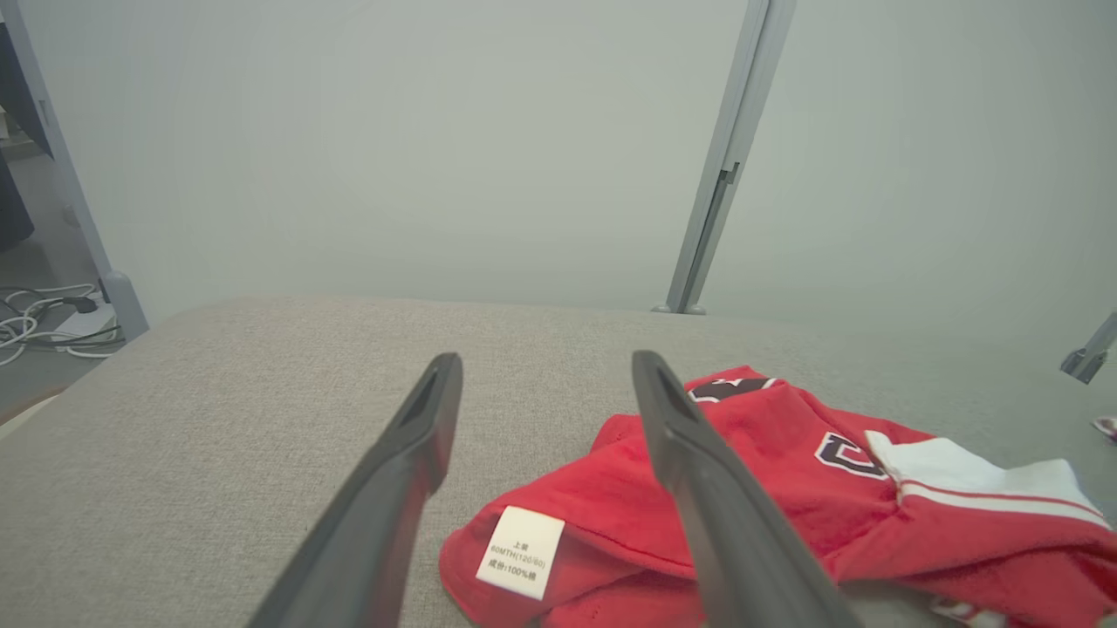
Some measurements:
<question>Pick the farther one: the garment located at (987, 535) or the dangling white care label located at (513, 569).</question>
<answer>the garment</answer>
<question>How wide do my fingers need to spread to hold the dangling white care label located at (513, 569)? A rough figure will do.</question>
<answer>3 cm</answer>
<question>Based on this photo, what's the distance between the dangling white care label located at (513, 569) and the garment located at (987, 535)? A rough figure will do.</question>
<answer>22 cm</answer>
